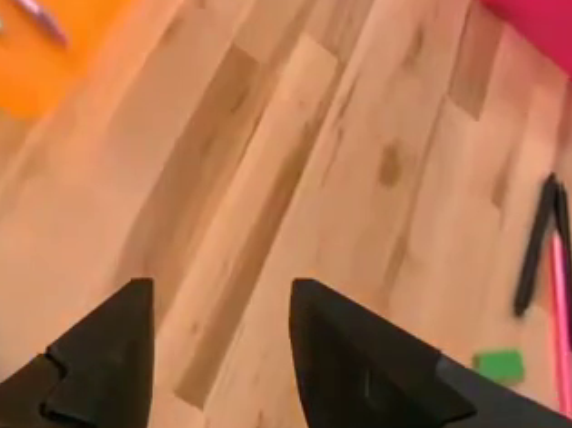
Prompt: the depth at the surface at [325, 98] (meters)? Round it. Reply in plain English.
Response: From where the picture was taken, the surface at [325, 98] is about 0.45 m away.

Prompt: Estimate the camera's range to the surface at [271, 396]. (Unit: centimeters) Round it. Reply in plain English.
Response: In this image, the depth of the surface at [271, 396] is roughly 36 cm.

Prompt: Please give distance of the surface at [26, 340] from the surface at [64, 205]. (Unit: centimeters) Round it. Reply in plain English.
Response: Measured in 3D, the distance from the surface at [26, 340] to the surface at [64, 205] is 8 cm.

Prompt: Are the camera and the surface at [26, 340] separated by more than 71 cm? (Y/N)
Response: N

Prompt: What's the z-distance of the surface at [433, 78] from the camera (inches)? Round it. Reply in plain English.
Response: The surface at [433, 78] lies at roughly 21 in from the camera.

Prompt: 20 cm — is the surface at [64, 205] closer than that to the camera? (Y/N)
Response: N

